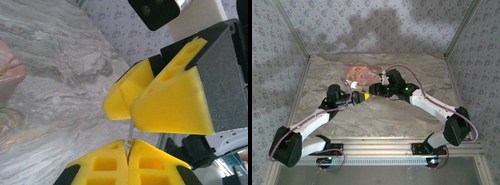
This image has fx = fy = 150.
The point at column 141, row 86 is at a depth of 5.3 in.
The camera sees the key @ column 131, row 138 at a depth of 3.4 in.
The key @ column 131, row 138 lies at a distance from the point at column 135, row 74 of about 2.5 in.
The direct distance between the point at column 62, row 57 and the point at column 141, row 86 works out to 13.9 in.
Comparing the point at column 207, row 32 and the point at column 40, row 96, the more distant object is the point at column 40, row 96.
The point at column 91, row 11 and the point at column 99, row 82 are 19.2 in apart.
Straight-line distance, the point at column 40, row 96 to the point at column 207, row 32: 12.2 in.
From the camera's viewpoint, the farther of the point at column 99, row 82 and the point at column 135, row 74 is the point at column 99, row 82.
